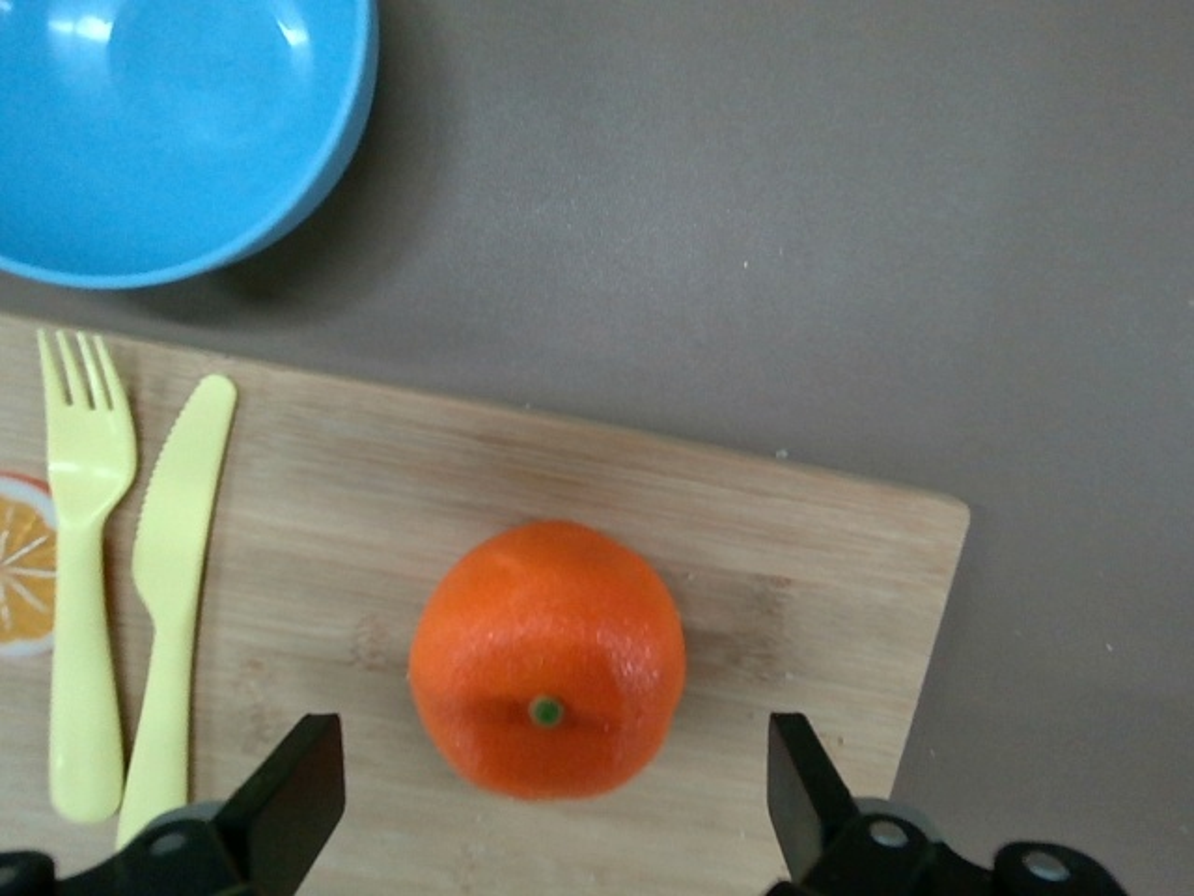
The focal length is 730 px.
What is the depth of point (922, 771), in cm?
25.3
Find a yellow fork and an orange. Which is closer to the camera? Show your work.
Yellow fork: pixel (84, 598), depth ≈ 22.1 cm
Orange: pixel (545, 659), depth ≈ 17.3 cm
Compare the depths: 17.3 < 22.1
Answer: orange
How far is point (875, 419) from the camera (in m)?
0.235
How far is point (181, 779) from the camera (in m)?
0.235
